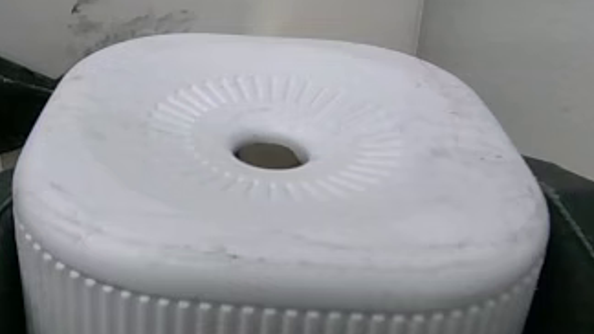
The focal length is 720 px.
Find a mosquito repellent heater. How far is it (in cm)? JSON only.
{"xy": [266, 211], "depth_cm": 6.8}
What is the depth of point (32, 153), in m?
0.076
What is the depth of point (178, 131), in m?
0.084
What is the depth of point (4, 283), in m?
0.074
